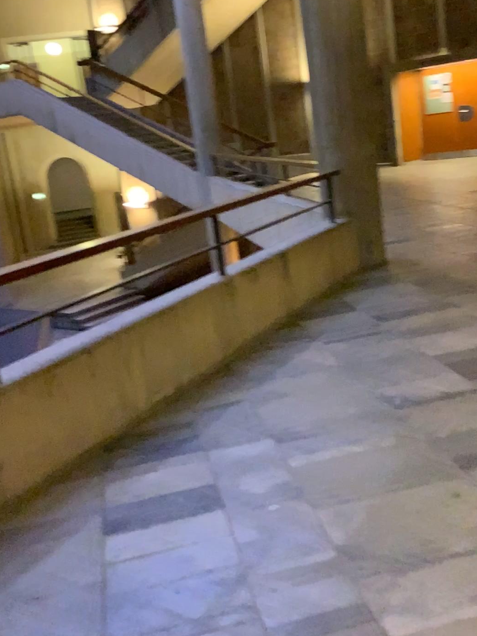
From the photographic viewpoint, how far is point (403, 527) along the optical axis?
97.7 inches

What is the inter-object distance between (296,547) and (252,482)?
499mm

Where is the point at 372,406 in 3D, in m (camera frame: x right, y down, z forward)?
(0.63, 0.42, 3.46)

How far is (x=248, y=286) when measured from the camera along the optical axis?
15.8 ft

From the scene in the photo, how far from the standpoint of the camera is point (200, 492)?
290cm

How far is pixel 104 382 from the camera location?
11.9 feet

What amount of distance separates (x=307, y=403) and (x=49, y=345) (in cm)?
126

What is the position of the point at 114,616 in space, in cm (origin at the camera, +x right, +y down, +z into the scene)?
(-37, 89, 226)

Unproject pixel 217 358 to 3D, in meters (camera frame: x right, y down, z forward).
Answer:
(-0.12, 0.24, 4.43)

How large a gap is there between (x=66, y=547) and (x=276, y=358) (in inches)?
75.3

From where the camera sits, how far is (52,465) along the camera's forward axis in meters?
3.30

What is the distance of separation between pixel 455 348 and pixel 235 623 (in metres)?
2.36

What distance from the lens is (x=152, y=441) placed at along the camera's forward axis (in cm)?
342

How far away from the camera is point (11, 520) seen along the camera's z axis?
2.93 meters

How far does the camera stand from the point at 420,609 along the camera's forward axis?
2.09 metres

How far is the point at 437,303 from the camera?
190 inches
